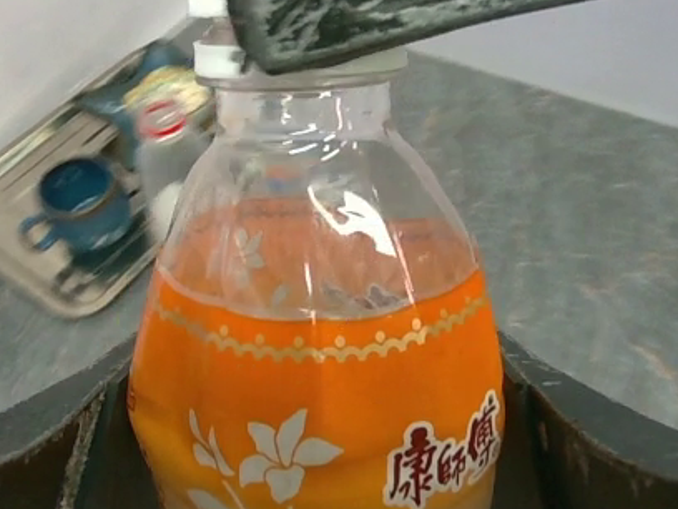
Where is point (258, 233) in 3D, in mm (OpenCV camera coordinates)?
(-11, -3, 87)

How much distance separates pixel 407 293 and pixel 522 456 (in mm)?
37

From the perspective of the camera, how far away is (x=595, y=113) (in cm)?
70.4

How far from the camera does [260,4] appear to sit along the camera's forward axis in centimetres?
7.2

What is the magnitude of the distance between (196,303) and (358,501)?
1.31 inches

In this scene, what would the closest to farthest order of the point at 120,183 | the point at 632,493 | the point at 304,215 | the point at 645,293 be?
the point at 632,493 < the point at 304,215 < the point at 645,293 < the point at 120,183

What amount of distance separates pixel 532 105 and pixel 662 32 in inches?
5.72

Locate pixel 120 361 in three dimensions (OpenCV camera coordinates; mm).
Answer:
(-37, 18, 110)

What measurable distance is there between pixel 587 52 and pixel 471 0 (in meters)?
0.726

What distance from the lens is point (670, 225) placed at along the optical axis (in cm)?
60.5

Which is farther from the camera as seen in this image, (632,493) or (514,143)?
(514,143)

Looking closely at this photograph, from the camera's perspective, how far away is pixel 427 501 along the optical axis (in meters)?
0.087

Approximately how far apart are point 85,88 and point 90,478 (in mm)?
790

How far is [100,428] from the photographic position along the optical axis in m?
0.092

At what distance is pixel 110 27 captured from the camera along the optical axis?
800mm

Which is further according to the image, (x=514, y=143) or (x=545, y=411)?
(x=514, y=143)

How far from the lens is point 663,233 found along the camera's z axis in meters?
0.599

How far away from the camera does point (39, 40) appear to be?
2.361ft

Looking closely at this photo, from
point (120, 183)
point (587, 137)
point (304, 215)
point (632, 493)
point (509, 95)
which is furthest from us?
point (509, 95)

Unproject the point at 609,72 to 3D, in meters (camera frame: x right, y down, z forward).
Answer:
(0.302, -0.204, 0.728)

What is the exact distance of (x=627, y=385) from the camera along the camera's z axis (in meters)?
0.512

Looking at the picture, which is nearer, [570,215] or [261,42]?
[261,42]
